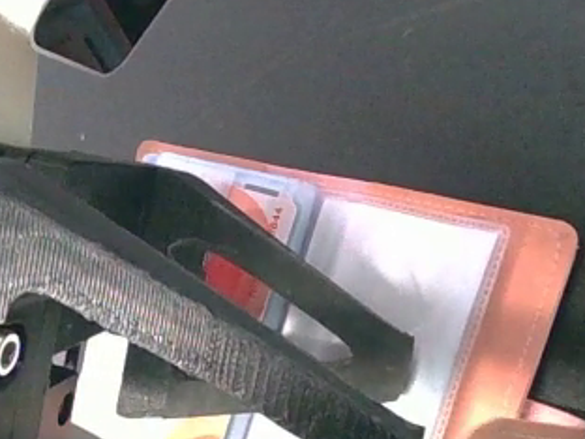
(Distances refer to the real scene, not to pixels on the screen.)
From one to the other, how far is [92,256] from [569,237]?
0.379ft

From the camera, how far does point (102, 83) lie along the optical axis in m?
0.302

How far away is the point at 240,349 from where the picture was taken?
4.12 inches

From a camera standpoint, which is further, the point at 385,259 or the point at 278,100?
the point at 278,100

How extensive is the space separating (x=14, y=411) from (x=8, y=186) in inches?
1.34

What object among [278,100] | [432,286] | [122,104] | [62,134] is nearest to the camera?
[432,286]

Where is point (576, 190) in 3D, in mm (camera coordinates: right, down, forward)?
(67, -7, 176)

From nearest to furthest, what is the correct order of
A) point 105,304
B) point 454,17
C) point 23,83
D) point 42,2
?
point 105,304, point 42,2, point 23,83, point 454,17

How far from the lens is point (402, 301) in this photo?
18.8 cm

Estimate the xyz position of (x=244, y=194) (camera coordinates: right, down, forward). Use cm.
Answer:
(-1.5, -0.7, 22.3)

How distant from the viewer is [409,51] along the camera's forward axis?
215 mm

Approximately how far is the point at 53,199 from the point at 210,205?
0.081 meters

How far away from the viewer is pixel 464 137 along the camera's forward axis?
197 millimetres

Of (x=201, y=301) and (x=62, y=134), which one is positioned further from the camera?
(x=62, y=134)

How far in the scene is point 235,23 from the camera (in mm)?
262

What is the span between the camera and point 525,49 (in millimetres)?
193

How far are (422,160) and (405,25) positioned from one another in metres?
0.042

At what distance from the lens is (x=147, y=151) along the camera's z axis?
27.3cm

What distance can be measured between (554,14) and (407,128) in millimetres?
46

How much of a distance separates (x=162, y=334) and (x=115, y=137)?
0.199m

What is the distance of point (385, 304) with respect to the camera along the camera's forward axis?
7.54 inches

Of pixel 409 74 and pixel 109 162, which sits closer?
pixel 109 162

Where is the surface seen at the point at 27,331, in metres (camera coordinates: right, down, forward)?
(-0.039, 0.016, 0.104)
